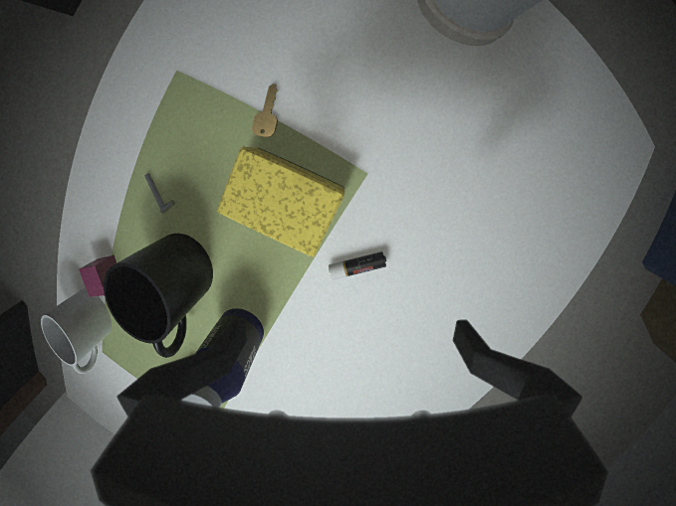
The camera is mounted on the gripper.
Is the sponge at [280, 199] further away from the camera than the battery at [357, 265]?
no
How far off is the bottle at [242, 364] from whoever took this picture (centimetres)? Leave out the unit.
22.6
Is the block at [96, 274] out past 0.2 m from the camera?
yes
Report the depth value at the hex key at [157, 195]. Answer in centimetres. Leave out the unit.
24.3
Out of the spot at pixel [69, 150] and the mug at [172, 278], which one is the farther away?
spot at pixel [69, 150]
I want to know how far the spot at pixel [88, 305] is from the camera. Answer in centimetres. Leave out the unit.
26.9
